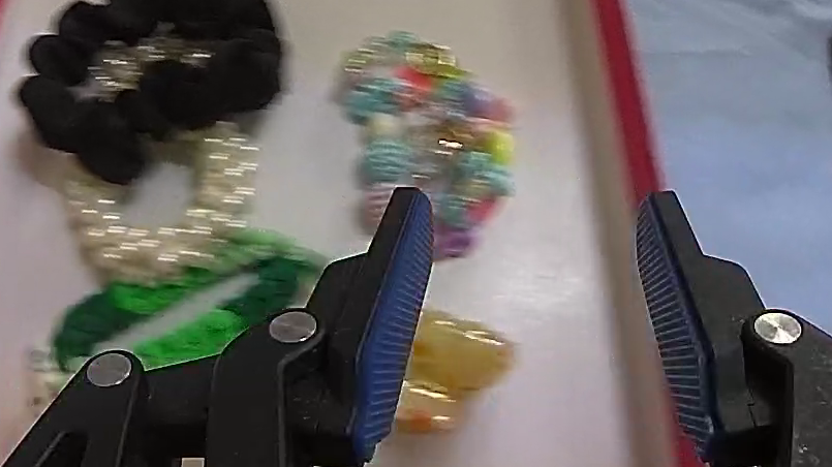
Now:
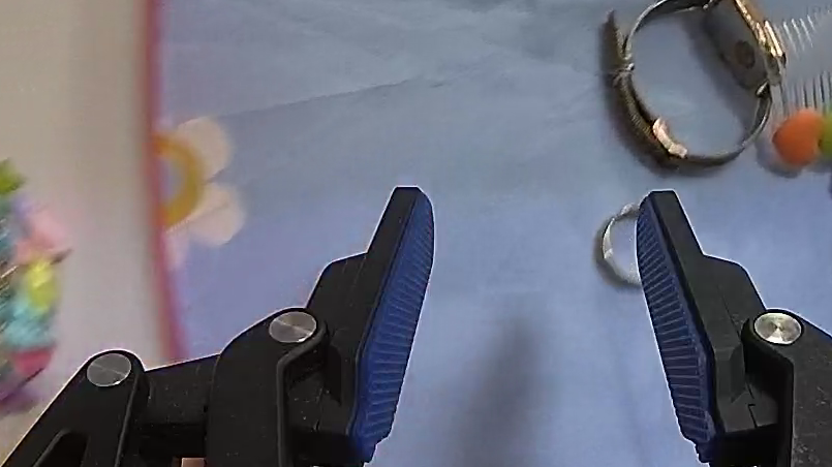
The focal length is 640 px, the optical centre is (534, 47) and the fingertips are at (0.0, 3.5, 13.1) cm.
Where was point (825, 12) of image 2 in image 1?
out of view
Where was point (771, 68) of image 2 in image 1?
out of view
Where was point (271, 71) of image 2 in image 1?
[647, 29]
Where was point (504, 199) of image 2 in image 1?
[789, 134]
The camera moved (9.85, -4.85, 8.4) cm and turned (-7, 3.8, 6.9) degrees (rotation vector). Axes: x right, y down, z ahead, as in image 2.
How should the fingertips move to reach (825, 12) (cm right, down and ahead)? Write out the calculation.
Same point in image 1: out of view, so can't triangulate
Estimated depth ≈ 21.9 cm
Right of the camera ≈ 10.7 cm
Down from the camera ≈ -1.3 cm
From the fingertips = (right, down, depth) - fingertips = (10.7, -1.3, 21.9) - (0.0, 3.5, 13.1) = (10.7, -4.8, 8.8) cm
Would closing now pinch that exact spot? no
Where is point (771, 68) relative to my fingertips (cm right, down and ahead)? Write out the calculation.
Same point in image 1: out of view, so can't triangulate
Estimated depth ≈ 20.1 cm
Right of the camera ≈ 7.8 cm
Down from the camera ≈ 0.7 cm
From the fingertips = (right, down, depth) - fingertips = (7.8, 0.7, 20.1) - (0.0, 3.5, 13.1) = (7.8, -2.8, 7.0) cm
Would closing now pinch that exact spot? no
